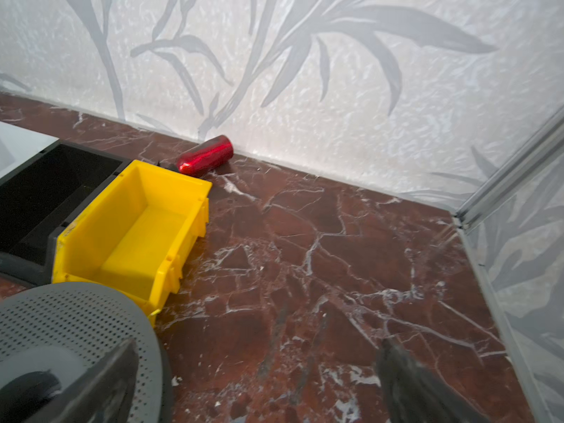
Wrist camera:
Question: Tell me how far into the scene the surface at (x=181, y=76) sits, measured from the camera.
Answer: 18.3 inches

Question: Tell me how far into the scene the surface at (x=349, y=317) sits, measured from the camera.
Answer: 13.1 inches

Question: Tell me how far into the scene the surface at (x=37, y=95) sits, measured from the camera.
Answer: 20.8 inches

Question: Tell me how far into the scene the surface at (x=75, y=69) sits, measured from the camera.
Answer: 18.9 inches

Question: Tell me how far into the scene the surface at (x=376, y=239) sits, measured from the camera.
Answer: 17.1 inches

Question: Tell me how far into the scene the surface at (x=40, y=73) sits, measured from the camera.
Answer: 19.4 inches

